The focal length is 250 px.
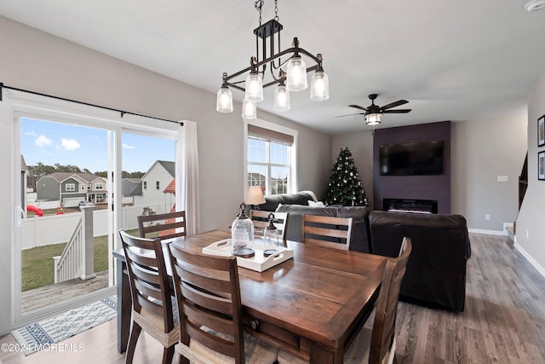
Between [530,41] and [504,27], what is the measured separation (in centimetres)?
52

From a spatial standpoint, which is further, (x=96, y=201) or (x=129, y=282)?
(x=96, y=201)

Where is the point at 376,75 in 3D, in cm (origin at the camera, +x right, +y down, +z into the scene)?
(134, -137, 323)

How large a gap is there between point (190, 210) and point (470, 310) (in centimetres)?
322

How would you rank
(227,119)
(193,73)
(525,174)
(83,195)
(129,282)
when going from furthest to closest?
(525,174)
(227,119)
(193,73)
(83,195)
(129,282)

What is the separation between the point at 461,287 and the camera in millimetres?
2275

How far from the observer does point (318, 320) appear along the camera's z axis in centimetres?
94

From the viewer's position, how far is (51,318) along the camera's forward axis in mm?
2305

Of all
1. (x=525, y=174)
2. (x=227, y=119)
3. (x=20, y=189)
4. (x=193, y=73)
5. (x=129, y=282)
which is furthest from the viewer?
(x=525, y=174)

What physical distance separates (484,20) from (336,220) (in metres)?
2.08

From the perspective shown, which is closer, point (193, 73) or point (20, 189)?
point (20, 189)

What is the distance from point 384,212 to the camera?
102 inches

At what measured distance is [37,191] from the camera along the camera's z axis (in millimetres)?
2301

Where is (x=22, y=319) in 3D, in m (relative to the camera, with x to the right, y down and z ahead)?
(-2.17, 1.19, 2.18)

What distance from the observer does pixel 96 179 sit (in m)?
2.68

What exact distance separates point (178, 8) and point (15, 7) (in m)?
1.23

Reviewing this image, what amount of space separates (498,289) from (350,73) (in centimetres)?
303

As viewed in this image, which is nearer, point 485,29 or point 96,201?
point 485,29

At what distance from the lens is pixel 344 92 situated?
3865 millimetres

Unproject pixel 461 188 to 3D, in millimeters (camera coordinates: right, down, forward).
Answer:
(4450, 161, 5922)

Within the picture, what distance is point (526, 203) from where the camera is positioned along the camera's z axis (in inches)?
151

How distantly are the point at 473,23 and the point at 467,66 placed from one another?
1.03 meters

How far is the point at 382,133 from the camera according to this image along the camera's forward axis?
665cm
